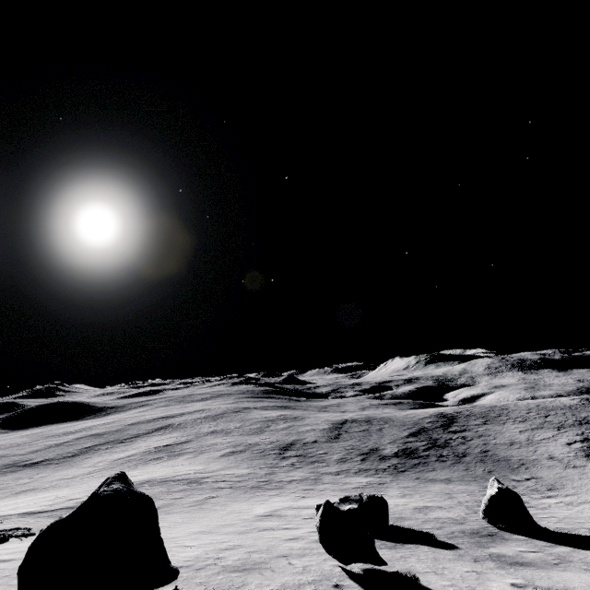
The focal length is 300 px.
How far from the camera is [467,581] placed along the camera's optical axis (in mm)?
8438

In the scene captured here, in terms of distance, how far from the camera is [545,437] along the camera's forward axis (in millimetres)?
39031

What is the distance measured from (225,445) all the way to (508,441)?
3963 centimetres

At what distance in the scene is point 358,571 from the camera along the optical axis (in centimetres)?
884

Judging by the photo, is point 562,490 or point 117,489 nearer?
point 117,489

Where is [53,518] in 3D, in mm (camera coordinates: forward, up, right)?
(17562, -13309, -14407)

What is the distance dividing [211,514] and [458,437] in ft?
125

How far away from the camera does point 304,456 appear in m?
36.8

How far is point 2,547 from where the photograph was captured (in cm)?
1168

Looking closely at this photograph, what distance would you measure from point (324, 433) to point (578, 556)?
130ft

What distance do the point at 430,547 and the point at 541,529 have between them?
282 inches

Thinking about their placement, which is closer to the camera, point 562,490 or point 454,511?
point 454,511

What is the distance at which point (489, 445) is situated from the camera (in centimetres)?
3762

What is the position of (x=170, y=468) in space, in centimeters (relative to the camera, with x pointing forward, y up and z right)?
(3406, -2006, -1442)

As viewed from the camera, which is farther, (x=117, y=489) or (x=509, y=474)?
(x=509, y=474)

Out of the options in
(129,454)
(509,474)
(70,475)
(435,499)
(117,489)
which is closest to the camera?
(117,489)

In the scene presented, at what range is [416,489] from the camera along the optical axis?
83.0 ft

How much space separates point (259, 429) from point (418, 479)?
34049 millimetres

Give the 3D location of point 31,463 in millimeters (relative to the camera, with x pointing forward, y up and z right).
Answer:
(51719, -29496, -46143)

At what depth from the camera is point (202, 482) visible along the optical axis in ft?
84.5

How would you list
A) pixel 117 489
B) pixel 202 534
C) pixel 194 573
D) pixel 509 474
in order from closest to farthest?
pixel 117 489, pixel 194 573, pixel 202 534, pixel 509 474

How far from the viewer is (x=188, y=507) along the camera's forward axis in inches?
745

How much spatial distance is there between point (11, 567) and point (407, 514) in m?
18.1
